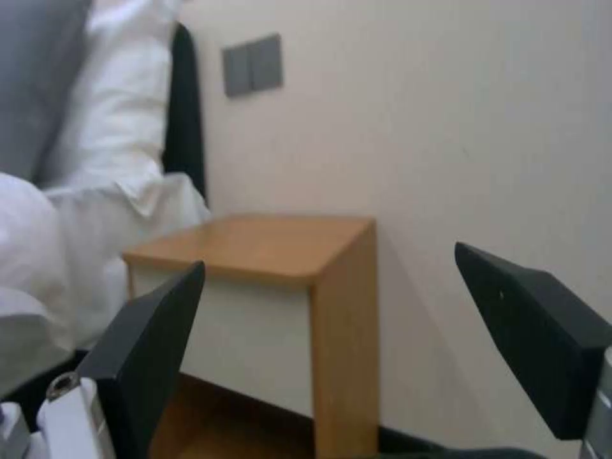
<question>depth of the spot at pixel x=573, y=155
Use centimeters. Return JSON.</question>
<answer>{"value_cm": 52.2}</answer>
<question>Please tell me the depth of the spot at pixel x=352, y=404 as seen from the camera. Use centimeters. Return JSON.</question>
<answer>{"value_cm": 55.6}</answer>
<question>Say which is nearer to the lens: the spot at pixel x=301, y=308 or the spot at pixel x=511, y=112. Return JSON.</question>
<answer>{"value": "spot at pixel x=301, y=308"}</answer>
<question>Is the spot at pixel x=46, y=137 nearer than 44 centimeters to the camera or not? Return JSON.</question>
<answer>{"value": false}</answer>
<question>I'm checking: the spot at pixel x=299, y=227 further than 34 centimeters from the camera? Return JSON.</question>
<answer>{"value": true}</answer>
